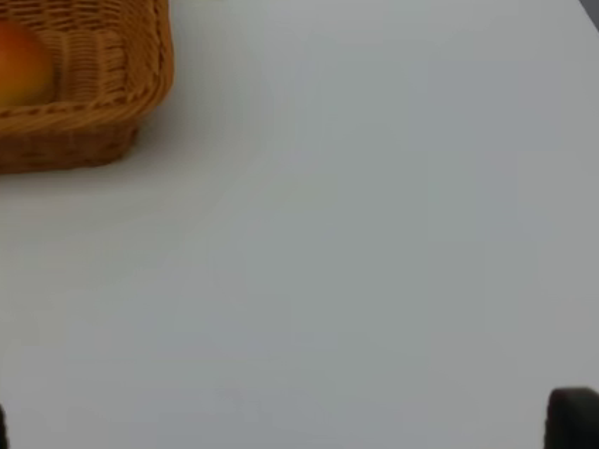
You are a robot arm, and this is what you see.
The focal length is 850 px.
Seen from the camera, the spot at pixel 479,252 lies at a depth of 19.8in.
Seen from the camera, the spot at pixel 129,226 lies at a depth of 20.1in.
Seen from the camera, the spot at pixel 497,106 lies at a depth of 23.4in.
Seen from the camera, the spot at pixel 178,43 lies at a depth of 25.2in.
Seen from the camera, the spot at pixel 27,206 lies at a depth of 20.5in.
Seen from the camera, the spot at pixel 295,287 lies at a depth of 19.0in.
